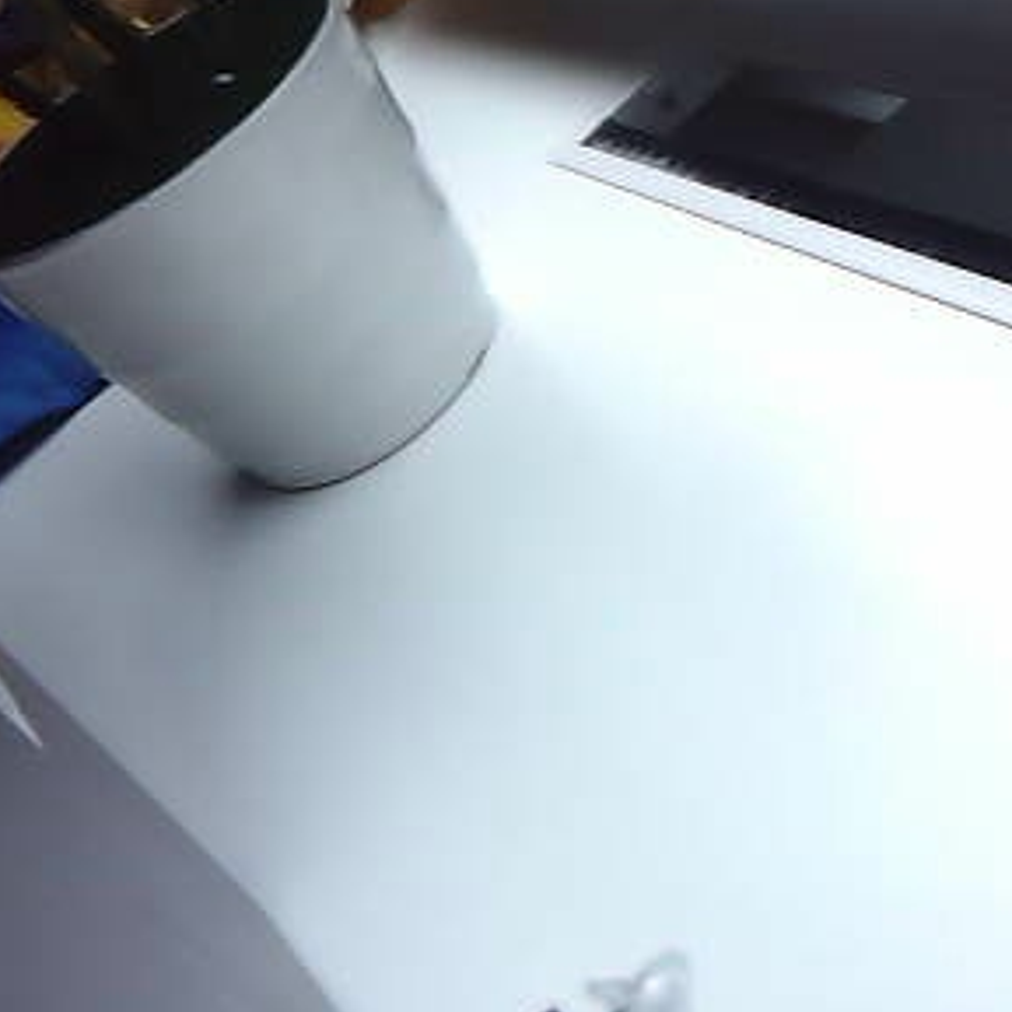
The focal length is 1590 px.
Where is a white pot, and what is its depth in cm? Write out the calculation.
Pixel: (288, 299)
Opposite edges: (102, 369), (416, 151)
Size in pixels = √((416 − 102)² + (369 − 151)²) = 382 px
Physical size ≈ 12.9 cm
Depth = focal length × physical size ÷ size in pixels = 1590 × 12.9 ÷ 382 = 53.7 cm
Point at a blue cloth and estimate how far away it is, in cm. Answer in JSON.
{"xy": [8, 379], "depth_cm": 76.7}
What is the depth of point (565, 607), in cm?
47.7
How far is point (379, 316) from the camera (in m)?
0.55
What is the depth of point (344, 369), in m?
0.55
